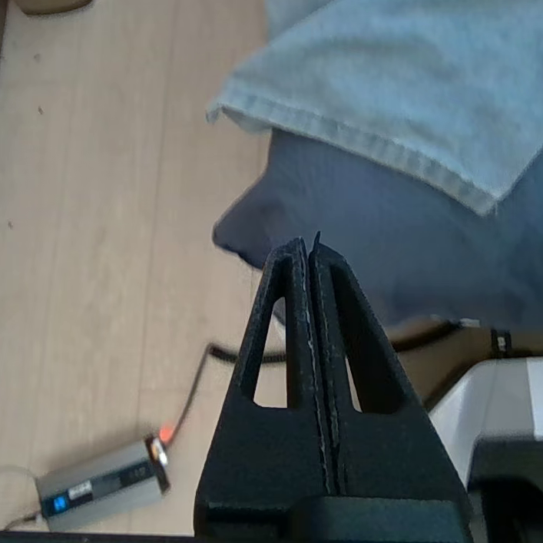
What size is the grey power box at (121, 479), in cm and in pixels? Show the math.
Physical span ≈ 25.0 cm
Edge pixels: (41, 510), (166, 463)
Span in pixels = √((166 − 41)² + (510 − 463)²) = 134 px
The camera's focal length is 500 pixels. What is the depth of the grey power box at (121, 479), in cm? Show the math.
Depth = focal length × physical span / span in pixels = 500 × 25.0 / 134 = 93.3 cm
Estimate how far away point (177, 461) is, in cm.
100.3
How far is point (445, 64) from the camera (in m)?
0.344
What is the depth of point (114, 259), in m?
1.130
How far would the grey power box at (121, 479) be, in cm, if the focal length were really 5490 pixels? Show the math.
Depth = focal length × physical span / span in pixels = 5490 × 25.0 / 134 = 1024.3 cm
